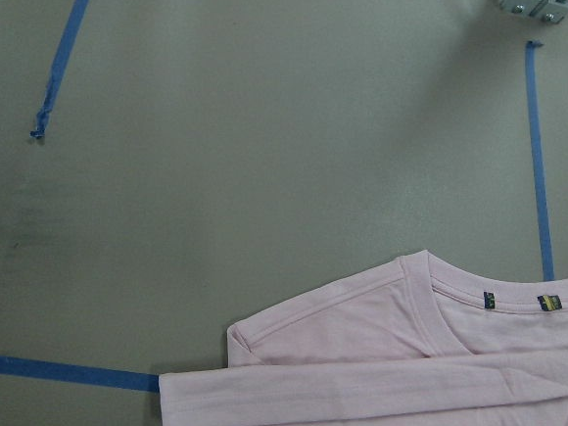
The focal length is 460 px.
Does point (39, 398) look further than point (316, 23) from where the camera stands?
No

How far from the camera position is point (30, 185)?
12.00 inches

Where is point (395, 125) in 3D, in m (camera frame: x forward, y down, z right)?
(0.381, -0.073, 0.092)

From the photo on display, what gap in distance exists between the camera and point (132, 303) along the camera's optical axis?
0.293 m

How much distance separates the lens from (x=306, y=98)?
37.2 cm

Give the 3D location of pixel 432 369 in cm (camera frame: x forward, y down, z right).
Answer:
(31.7, 10.9, 10.3)

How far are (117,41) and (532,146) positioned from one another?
359mm

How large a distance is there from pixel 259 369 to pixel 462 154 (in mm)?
243

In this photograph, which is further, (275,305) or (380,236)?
(380,236)

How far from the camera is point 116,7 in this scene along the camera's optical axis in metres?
0.364

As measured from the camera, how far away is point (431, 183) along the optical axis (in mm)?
369

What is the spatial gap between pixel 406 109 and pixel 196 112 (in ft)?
0.578

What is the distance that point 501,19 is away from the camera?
17.56 inches

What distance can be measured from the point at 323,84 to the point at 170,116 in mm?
128

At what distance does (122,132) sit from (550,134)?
1.200 feet

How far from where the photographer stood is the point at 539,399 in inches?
12.85

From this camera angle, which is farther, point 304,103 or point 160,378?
point 304,103

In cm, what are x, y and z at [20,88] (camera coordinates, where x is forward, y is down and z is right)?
(32.6, -8.9, -18.9)

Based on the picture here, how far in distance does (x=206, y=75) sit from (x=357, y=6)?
0.161 meters

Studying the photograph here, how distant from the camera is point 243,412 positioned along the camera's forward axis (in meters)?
0.282

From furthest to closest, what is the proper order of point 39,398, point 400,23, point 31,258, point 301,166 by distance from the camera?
point 400,23
point 301,166
point 31,258
point 39,398

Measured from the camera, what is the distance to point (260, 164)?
1.131 ft

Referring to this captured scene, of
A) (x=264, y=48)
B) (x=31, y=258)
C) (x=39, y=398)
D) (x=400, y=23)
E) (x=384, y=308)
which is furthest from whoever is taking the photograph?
(x=400, y=23)
